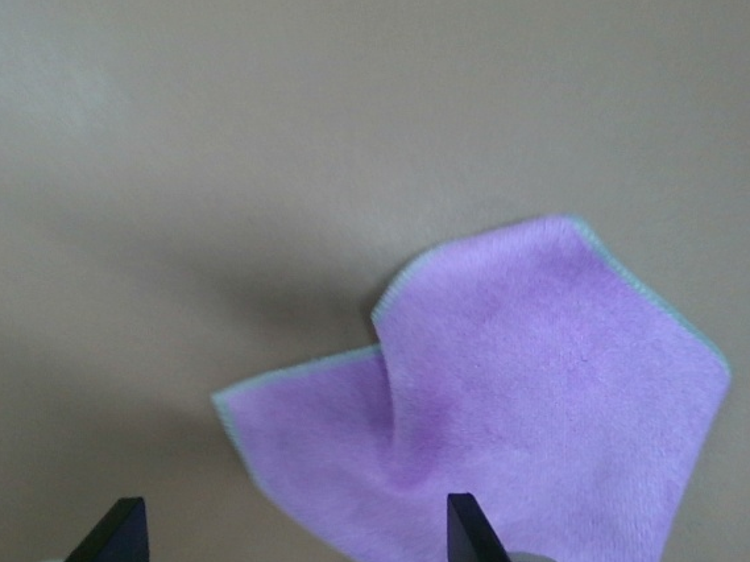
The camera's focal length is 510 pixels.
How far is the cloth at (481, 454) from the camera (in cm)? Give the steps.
Physical size: about 21.5 cm
Edges: (340, 550), (683, 318)
Apparent size = sqrt((683 - 340)^2 + (550 - 318)^2) = 414 px
Depth = focal length * physical size / apparent size = 510 * 21.5 / 414 = 26.5 cm
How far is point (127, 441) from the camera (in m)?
0.29
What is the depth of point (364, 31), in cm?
26.2
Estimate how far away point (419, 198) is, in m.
0.27
